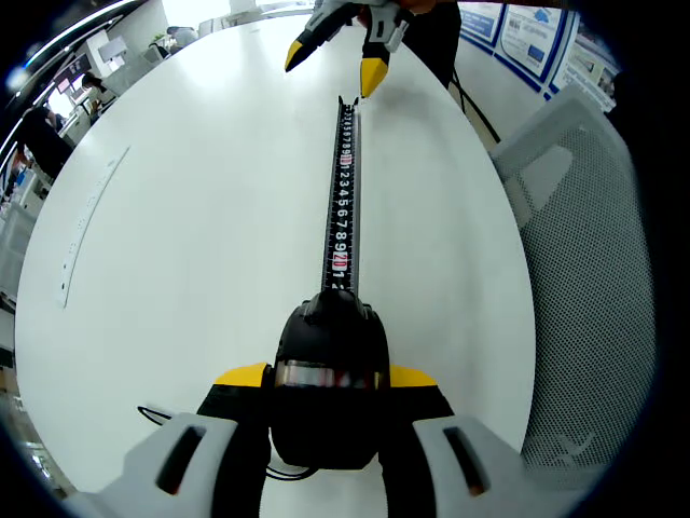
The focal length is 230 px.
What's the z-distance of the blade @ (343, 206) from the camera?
17.6 cm.
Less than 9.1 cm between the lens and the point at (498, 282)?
No.
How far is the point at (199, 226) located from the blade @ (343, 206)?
12.8 cm.
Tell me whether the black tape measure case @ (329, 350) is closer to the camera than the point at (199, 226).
Yes.
